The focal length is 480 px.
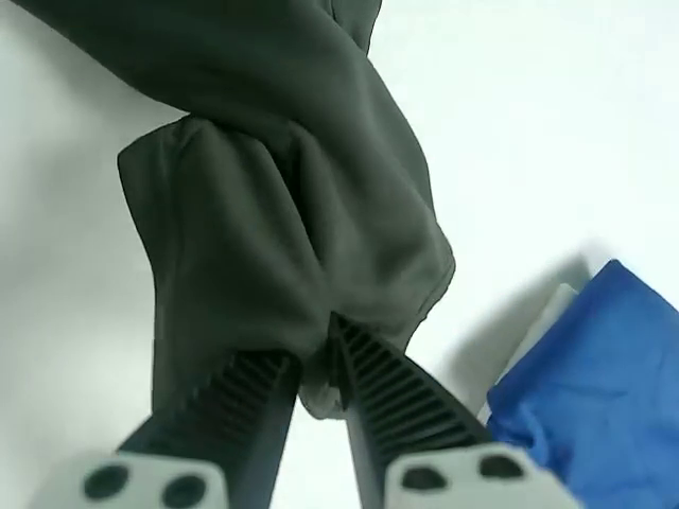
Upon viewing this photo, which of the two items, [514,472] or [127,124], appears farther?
[127,124]

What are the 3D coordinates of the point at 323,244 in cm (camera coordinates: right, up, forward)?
(-0.8, 0.3, 13.5)

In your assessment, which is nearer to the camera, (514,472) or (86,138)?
(514,472)

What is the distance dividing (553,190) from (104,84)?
0.794 ft

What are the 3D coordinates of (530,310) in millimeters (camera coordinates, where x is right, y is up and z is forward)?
(104, -32, 277)

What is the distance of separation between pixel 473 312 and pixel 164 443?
0.21 meters

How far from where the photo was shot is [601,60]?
27.7cm

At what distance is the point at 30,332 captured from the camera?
0.749ft

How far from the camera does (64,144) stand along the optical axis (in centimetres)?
22.7

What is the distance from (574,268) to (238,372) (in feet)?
0.78

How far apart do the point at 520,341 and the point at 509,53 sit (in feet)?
0.53

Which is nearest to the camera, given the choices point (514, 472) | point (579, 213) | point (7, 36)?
point (514, 472)

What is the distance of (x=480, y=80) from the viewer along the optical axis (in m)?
0.26

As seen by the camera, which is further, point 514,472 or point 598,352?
point 598,352

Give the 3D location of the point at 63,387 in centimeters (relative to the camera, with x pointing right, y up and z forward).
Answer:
(-13.9, -6.4, 23.3)

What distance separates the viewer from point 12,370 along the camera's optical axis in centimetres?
22.8

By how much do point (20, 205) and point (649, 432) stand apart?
0.33m

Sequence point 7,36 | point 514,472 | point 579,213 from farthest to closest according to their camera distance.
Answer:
point 579,213 > point 7,36 > point 514,472

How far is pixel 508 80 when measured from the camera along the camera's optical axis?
0.27 metres

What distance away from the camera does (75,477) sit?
70 millimetres

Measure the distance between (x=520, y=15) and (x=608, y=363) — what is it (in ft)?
0.63

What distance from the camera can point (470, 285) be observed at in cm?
26.9

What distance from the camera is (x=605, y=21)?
277 mm
